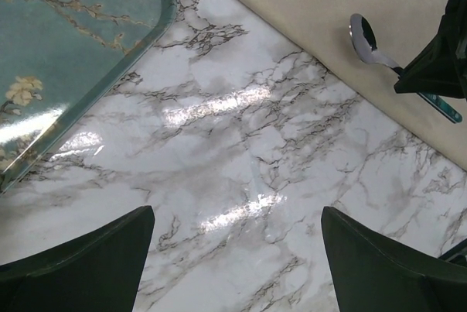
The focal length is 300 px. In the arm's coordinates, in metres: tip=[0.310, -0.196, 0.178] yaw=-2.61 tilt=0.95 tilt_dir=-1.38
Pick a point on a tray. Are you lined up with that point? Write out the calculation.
Tray: pixel (71, 39)
Where the gripper would land, going straight down: (172, 194)
Offset right in the picture ≈ -0.085 m
Offset up in the picture ≈ 0.131 m
Picture right, in the arm's axes = (cos(yaw), sin(yaw)) = (cos(-2.61), sin(-2.61)) = (-0.862, -0.507)
Picture up, in the arm's axes = (-sin(yaw), cos(yaw)) = (0.507, -0.862)
Move = offset right * picture right + offset up * picture up = -0.085 * (-0.862, -0.507) + 0.131 * (0.507, -0.862) = (0.140, -0.070) m
Goal = tip + move = (0.310, -0.196) + (0.140, -0.070) = (0.450, -0.266) m
Distance to move = sqrt(0.140^2 + (-0.070)^2) = 0.157 m
Lined up (within 0.02 m)? 0.157 >= 0.02, so no
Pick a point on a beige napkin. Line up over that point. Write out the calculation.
Beige napkin: pixel (311, 15)
Where the gripper would land, going straight down: (172, 194)
Offset right in the picture ≈ 0.157 m
Offset up in the picture ≈ 0.204 m
Picture right, in the arm's axes = (cos(yaw), sin(yaw)) = (cos(-2.61), sin(-2.61)) = (-0.862, -0.507)
Picture up, in the arm's axes = (-sin(yaw), cos(yaw)) = (0.507, -0.862)
Move = offset right * picture right + offset up * picture up = 0.157 * (-0.862, -0.507) + 0.204 * (0.507, -0.862) = (-0.032, -0.255) m
Goal = tip + move = (0.310, -0.196) + (-0.032, -0.255) = (0.278, -0.451) m
Distance to move = sqrt((-0.032)^2 + (-0.255)^2) = 0.257 m
Already lined up (within 0.02 m)? 0.257 >= 0.02, so no
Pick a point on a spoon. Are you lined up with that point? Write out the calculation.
Spoon: pixel (363, 38)
Where the gripper would land, going straight down: (172, 194)
Offset right in the picture ≈ 0.198 m
Offset up in the picture ≈ 0.169 m
Picture right, in the arm's axes = (cos(yaw), sin(yaw)) = (cos(-2.61), sin(-2.61)) = (-0.862, -0.507)
Picture up, in the arm's axes = (-sin(yaw), cos(yaw)) = (0.507, -0.862)
Move = offset right * picture right + offset up * picture up = 0.198 * (-0.862, -0.507) + 0.169 * (0.507, -0.862) = (-0.085, -0.246) m
Goal = tip + move = (0.310, -0.196) + (-0.085, -0.246) = (0.225, -0.442) m
Distance to move = sqrt((-0.085)^2 + (-0.246)^2) = 0.260 m
Lined up (within 0.02 m)? 0.260 >= 0.02, so no
